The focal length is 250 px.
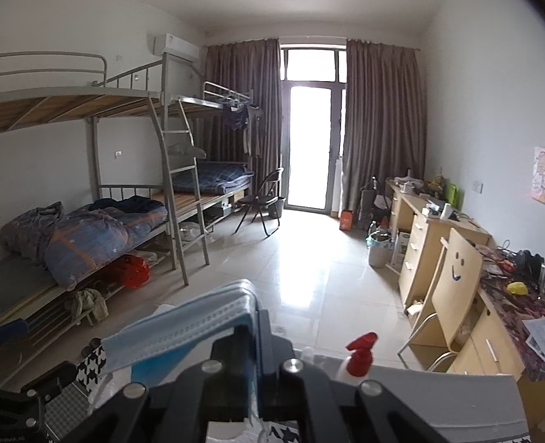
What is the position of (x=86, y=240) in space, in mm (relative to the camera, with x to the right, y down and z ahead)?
(-959, 73, 1053)

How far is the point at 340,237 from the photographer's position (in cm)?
303.4

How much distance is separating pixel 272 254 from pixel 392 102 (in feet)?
8.812

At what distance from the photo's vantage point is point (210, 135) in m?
3.841

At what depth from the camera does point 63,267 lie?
3.051 feet

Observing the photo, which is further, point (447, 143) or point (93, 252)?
point (447, 143)

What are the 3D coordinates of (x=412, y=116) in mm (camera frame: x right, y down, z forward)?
(1972, -1523, 2936)

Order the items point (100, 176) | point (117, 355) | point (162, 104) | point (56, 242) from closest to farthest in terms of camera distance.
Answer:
1. point (117, 355)
2. point (56, 242)
3. point (162, 104)
4. point (100, 176)

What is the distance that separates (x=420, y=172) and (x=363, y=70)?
1.630 m

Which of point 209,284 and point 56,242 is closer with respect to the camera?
point 56,242

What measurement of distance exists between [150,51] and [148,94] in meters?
1.733

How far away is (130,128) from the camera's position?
247.0cm

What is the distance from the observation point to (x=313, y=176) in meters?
3.796

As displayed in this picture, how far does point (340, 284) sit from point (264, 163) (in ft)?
7.367

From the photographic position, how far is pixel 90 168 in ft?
6.574

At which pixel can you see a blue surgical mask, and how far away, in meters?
(184, 334), 0.099 meters

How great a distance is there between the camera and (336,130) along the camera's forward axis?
348.4cm

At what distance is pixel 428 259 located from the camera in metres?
1.483
